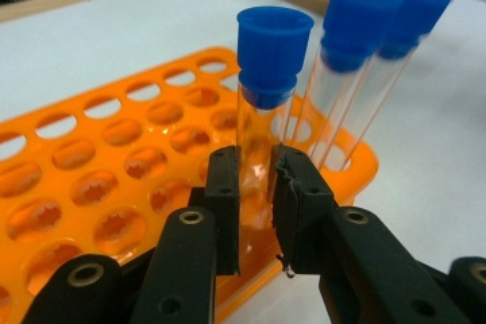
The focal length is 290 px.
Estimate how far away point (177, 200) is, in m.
0.12
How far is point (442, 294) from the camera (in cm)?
5.0
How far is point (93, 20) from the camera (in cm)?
30.6
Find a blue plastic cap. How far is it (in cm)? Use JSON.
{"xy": [274, 27], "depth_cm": 5.3}
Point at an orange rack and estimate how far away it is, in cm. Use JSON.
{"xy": [68, 180], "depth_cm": 11.6}
